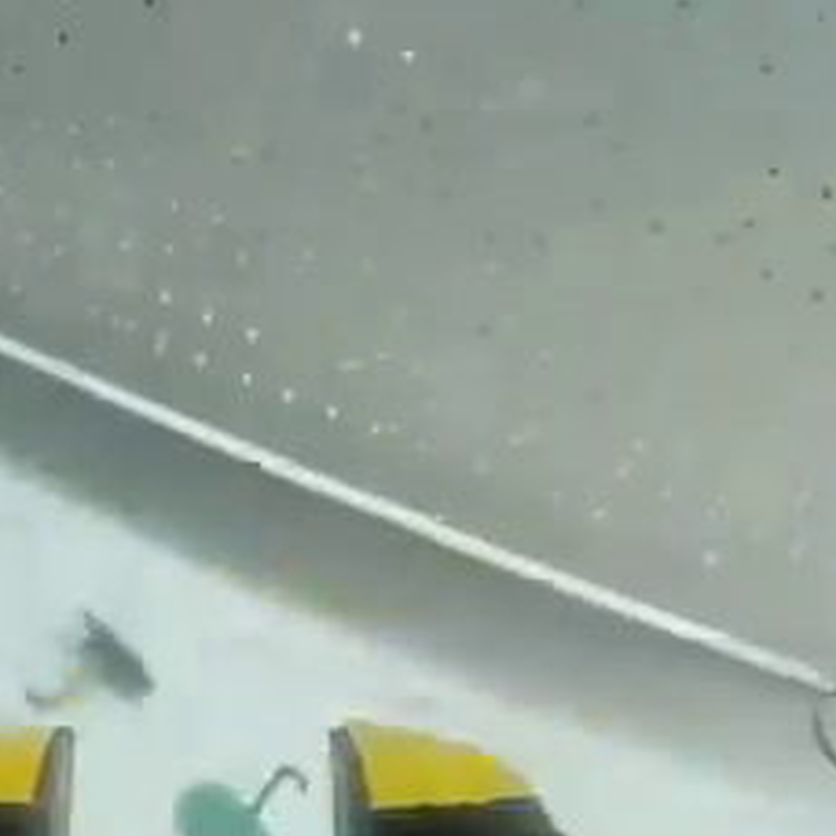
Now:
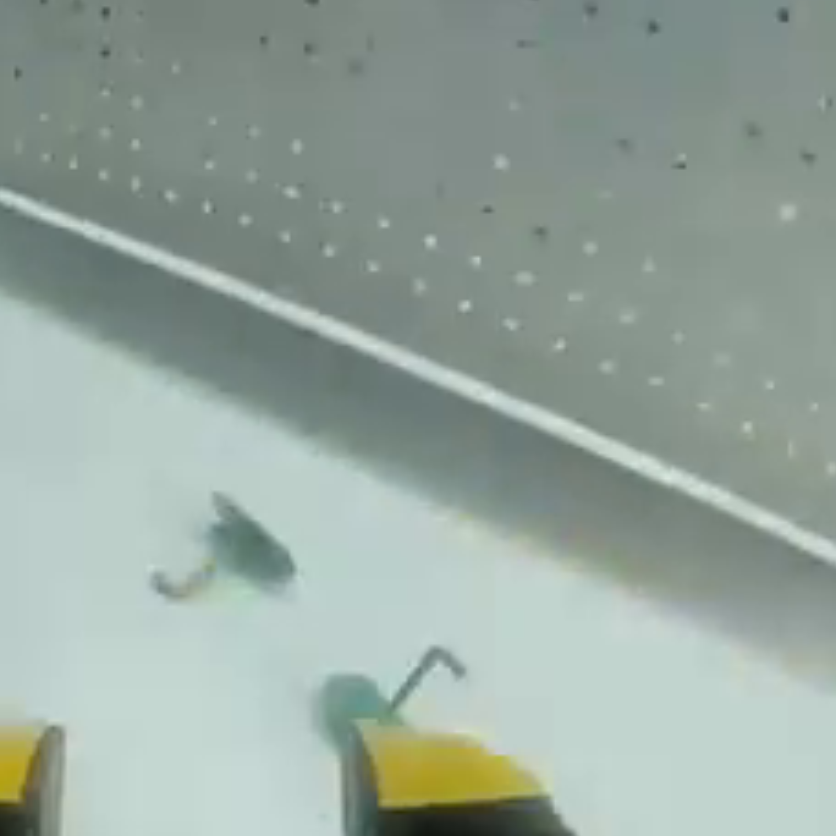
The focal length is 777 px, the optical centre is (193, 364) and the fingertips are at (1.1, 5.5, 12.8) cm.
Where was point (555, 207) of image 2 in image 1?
[428, 307]
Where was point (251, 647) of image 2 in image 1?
[113, 758]
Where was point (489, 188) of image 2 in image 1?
[360, 293]
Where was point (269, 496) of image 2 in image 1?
[132, 609]
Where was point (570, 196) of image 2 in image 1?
[443, 295]
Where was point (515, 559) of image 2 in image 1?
[376, 665]
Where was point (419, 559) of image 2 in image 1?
[277, 668]
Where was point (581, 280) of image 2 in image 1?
[456, 381]
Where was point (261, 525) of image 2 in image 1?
[124, 638]
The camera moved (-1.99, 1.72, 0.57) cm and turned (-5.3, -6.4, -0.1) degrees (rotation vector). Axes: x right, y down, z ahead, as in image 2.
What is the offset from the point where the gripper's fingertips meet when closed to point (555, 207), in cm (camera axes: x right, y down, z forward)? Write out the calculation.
Same point in image 1: (428, 307)
Lens distortion: too large to triangulate
Depth by eye: about 31.0 cm
Right of the camera: about 15.9 cm
Down from the camera: about -6.9 cm
Offset = (right, down, depth) - fingertips = (15.9, -6.9, 31.0) - (1.1, 5.5, 12.8) = (14.8, -12.4, 18.2) cm
Between the fingers? no
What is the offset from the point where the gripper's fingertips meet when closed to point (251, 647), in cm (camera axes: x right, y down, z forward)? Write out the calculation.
Same point in image 1: (113, 758)
Lens distortion: too large to triangulate
Depth by eye: about 26.0 cm
Right of the camera: about 2.0 cm
Down from the camera: about 9.9 cm
Offset = (right, down, depth) - fingertips = (2.0, 9.9, 26.0) - (1.1, 5.5, 12.8) = (0.9, 4.4, 13.2) cm
Between the fingers? no
